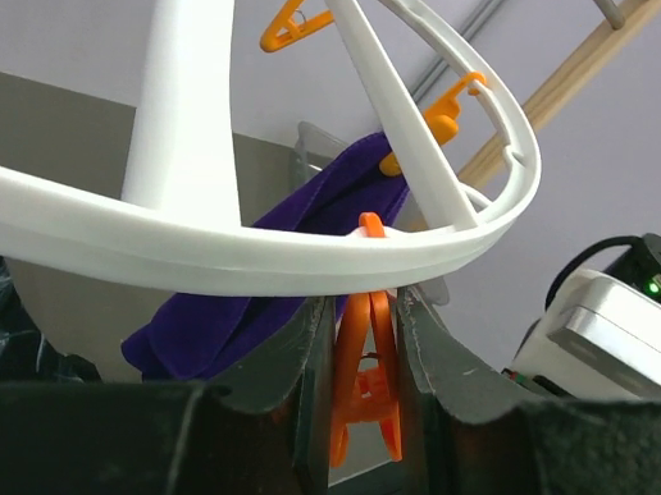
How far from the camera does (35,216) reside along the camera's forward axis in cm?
8.2

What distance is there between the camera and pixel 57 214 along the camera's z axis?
82 millimetres

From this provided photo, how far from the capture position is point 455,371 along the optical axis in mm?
83

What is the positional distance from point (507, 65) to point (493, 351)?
2.053 feet

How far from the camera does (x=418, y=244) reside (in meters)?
0.126

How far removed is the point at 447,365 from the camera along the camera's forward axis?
8.6 centimetres

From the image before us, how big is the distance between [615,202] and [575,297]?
0.824 m

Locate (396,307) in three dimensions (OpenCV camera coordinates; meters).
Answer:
(0.016, 0.015, 0.123)

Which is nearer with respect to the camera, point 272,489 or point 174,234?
point 272,489

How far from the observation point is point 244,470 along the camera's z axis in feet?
0.162

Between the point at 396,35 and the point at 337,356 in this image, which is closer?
the point at 337,356

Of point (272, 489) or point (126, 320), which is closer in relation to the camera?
point (272, 489)

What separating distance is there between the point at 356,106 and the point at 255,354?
45.00 inches

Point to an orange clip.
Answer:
[365,372]

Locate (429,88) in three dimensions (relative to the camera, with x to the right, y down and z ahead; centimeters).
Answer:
(23.8, -38.1, 117.6)

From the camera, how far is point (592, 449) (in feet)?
0.100

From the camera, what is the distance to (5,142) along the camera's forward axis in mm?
685

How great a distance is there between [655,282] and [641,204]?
75.1 cm
